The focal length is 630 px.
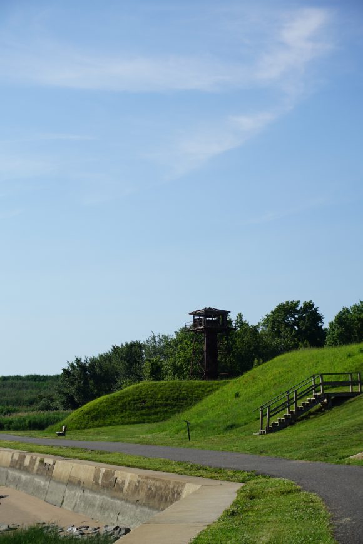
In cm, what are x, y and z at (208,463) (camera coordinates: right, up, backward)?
(86, -623, -2041)

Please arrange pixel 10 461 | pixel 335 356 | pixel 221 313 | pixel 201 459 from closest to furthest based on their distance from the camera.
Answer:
pixel 201 459 → pixel 10 461 → pixel 335 356 → pixel 221 313

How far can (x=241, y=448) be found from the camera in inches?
1014

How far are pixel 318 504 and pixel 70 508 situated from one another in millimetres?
11132

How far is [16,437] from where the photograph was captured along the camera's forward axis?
43.2 metres

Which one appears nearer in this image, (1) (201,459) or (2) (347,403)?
(1) (201,459)

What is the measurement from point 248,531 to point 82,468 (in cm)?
1137

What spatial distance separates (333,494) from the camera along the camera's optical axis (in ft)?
41.1

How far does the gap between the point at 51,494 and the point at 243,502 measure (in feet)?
38.9

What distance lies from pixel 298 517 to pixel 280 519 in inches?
11.8

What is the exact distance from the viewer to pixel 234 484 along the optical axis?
15.2 metres

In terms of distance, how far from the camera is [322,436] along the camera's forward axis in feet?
80.4

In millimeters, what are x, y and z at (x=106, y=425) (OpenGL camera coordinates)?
(-6340, -12916, -52844)

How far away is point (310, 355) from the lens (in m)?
49.8

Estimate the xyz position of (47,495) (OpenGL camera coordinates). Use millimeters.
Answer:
(-4756, -7964, -22375)

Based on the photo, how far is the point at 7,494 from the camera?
24562mm

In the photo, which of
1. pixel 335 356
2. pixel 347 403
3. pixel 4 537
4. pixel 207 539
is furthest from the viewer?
pixel 335 356

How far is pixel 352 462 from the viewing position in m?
17.8

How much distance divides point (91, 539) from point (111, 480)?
362cm

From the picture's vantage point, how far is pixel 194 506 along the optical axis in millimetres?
12250

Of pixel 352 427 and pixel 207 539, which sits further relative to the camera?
pixel 352 427

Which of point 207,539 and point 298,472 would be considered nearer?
point 207,539

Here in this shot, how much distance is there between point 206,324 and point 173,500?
59.8m
